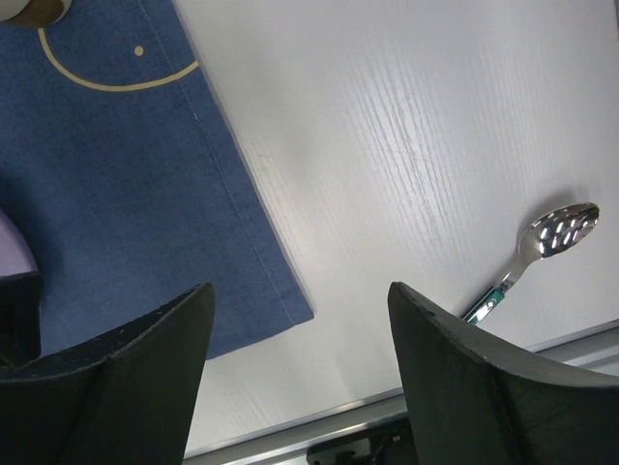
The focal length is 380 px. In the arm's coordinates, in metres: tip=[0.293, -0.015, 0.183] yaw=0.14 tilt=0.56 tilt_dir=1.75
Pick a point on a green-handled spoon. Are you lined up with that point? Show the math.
Green-handled spoon: at (541, 242)
Where the gripper would land: (308, 196)
Gap right in the image ≈ 0.189 m
Gap up in the image ≈ -0.032 m
Image right, in the arm's axes = (cos(yaw), sin(yaw)) = (cos(0.14), sin(0.14)) = (0.990, 0.140)
Image up, in the arm's axes = (-sin(yaw), cos(yaw)) = (-0.140, 0.990)
Move = gap right × image right + gap up × image up = 0.189 × (0.990, 0.140) + (-0.032) × (-0.140, 0.990) = (0.192, -0.005) m
New position = tip + move = (0.293, -0.015) + (0.192, -0.005) = (0.485, -0.020) m
Length of the move = √(0.192² + (-0.005)²) = 0.192 m
Lined up (within 0.02 m)? 0.192 ≥ 0.02, so no
